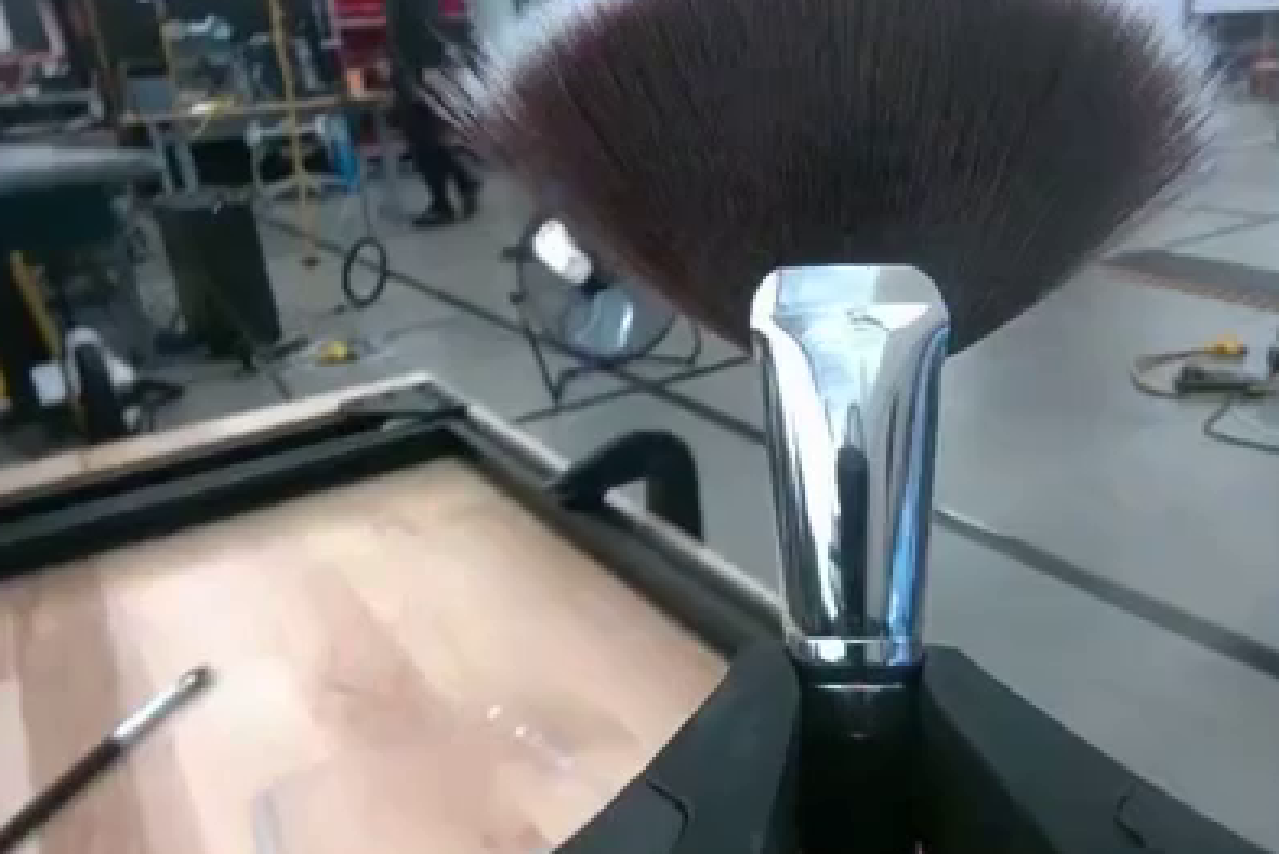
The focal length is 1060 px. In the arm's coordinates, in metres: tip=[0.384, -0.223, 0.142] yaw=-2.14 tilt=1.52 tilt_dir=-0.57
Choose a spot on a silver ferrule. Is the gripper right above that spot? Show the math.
Silver ferrule: at (848, 319)
Where the gripper would land: (855, 680)
Gap right in the image ~ -0.002 m
Gap up in the image ~ 0.001 m
Image right, in the arm's axes = (cos(yaw), sin(yaw)) = (cos(-2.14), sin(-2.14)) = (-0.539, -0.842)
Image up, in the arm's axes = (-sin(yaw), cos(yaw)) = (0.842, -0.539)
Move = gap right * image right + gap up * image up = -0.002 * (-0.539, -0.842) + 0.001 * (0.842, -0.539) = (0.002, 0.001) m
Target = tip + move = (0.384, -0.223) + (0.002, 0.001) = (0.386, -0.222) m
Length of the move = sqrt(0.002**2 + 0.001**2) = 0.002 m
Lined up (within 0.02 m)? 0.002 < 0.02, so yes
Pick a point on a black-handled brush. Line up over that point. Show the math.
Black-handled brush: at (839, 112)
Where the gripper would land: (855, 680)
Gap right in the image ~ -0.002 m
Gap up in the image ~ 0.007 m
Image right, in the arm's axes = (cos(yaw), sin(yaw)) = (cos(-2.14), sin(-2.14)) = (-0.539, -0.842)
Image up, in the arm's axes = (-sin(yaw), cos(yaw)) = (0.842, -0.539)
Move = gap right * image right + gap up * image up = -0.002 * (-0.539, -0.842) + 0.007 * (0.842, -0.539) = (0.007, -0.002) m
Target = tip + move = (0.384, -0.223) + (0.007, -0.002) = (0.391, -0.225) m
Length of the move = sqrt(0.007**2 + (-0.002)**2) = 0.007 m
Lined up already (within 0.02 m)? 0.007 < 0.02, so yes
